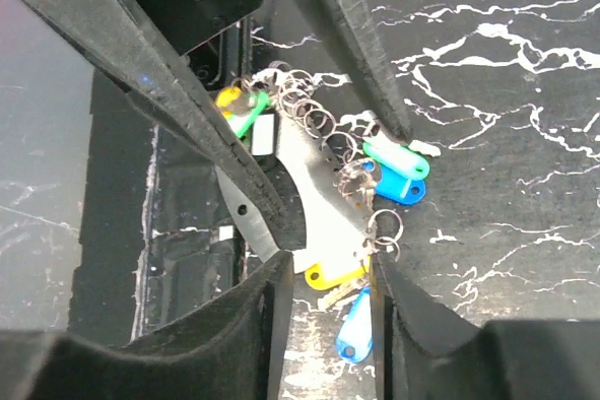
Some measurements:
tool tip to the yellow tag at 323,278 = 5 in.
